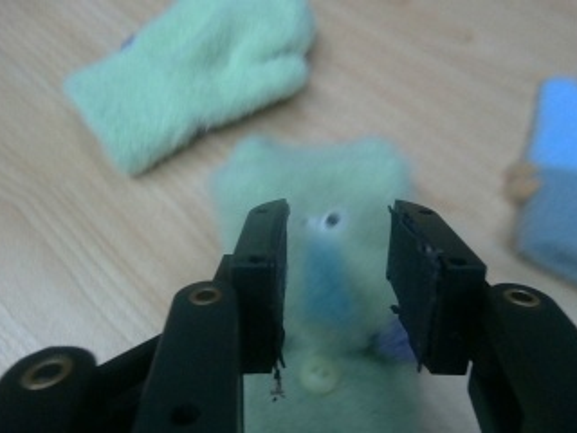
- Which one's nearer, the spot at column 334, row 307 or the spot at column 69, row 80? Answer in a sentence.
- When the spot at column 334, row 307 and the spot at column 69, row 80 are compared by distance to the camera, the closer is the spot at column 334, row 307.
- What is the distance between the camera and the spot at column 458, row 349? Answer in a sentence.
- The depth of the spot at column 458, row 349 is 7.0 cm.
- Do you think the spot at column 413, row 396 or the spot at column 168, row 278 is closer to the camera? Answer in a sentence.
- Between the spot at column 168, row 278 and the spot at column 413, row 396, the nearer to the camera turns out to be the spot at column 413, row 396.
- Along the viewing direction, how far away is the spot at column 430, row 159? Answer in a sentence.
- The spot at column 430, row 159 lies at roughly 16.6 cm from the camera.
- Judge whether the spot at column 439, row 127 lies more than 40 cm away from the camera.
- No
- What's the spatial distance between the spot at column 168, row 278 and the spot at column 458, row 349? Answer in a sentence.
- A straight line from the spot at column 168, row 278 to the spot at column 458, row 349 would be 10.4 cm long.
- Estimate the true distance between the spot at column 430, row 159 and the spot at column 439, row 127. Answer in a sentence.
- The distance separating the spot at column 430, row 159 and the spot at column 439, row 127 is roughly 1.9 cm.
